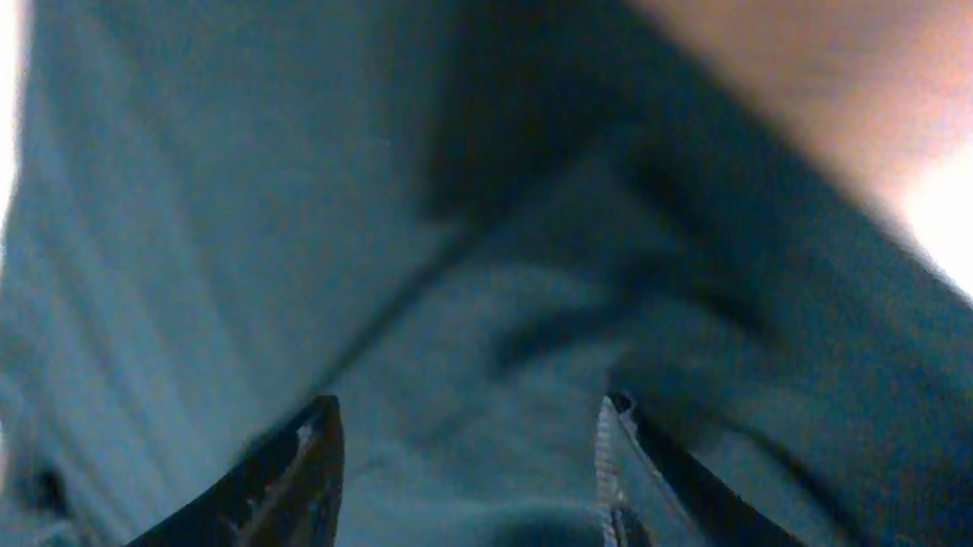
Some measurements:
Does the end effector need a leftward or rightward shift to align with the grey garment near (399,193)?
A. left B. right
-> A
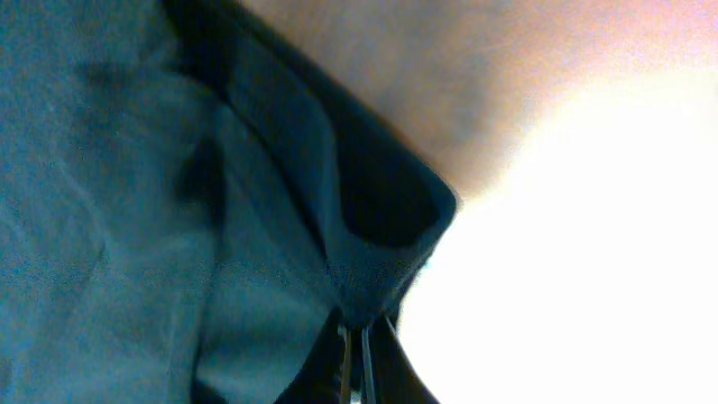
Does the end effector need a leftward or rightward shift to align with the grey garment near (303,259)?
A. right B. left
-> B
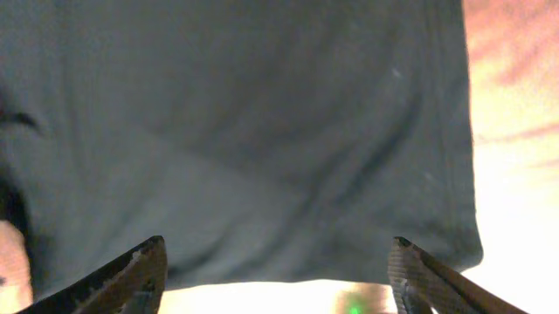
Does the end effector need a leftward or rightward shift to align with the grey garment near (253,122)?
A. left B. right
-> A
